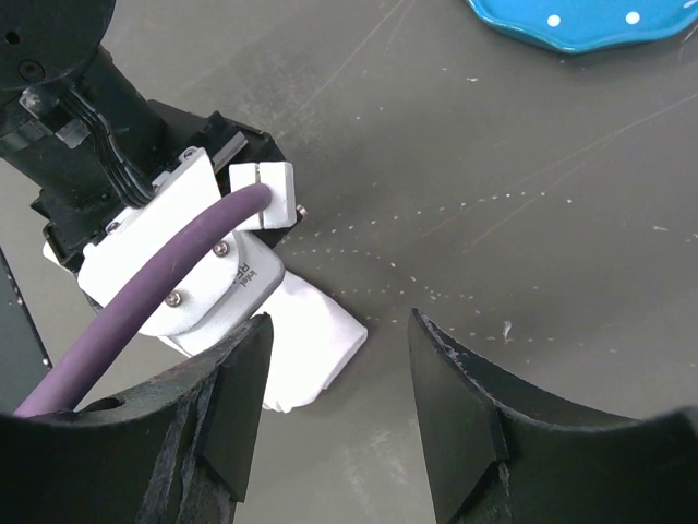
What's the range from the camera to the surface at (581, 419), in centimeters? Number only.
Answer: 6.4
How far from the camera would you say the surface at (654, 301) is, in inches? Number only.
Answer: 9.8
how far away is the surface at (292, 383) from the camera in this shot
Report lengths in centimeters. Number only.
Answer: 28.0
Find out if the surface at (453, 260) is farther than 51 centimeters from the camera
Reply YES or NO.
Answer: NO
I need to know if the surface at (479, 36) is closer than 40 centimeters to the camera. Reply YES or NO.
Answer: YES
